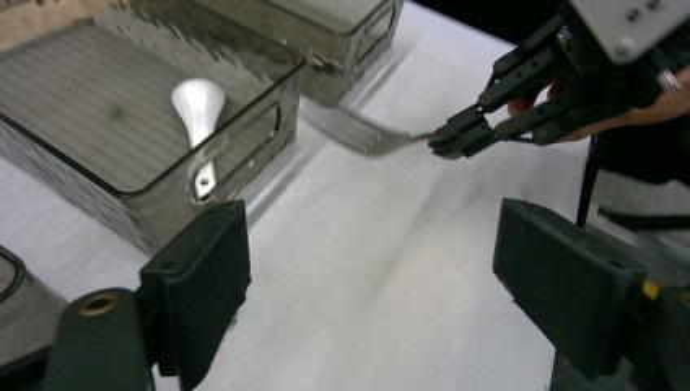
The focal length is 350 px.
Q1. What's farther from the viewpoint: point (x=529, y=61) or point (x=150, y=67)?
A1. point (x=150, y=67)

Q2. Give the depth of point (x=144, y=214) relative to the camera.
A2. ~0.176 metres

Q3. Which is more close to camera, point (x=88, y=194) or point (x=283, y=178)?
A3. point (x=88, y=194)

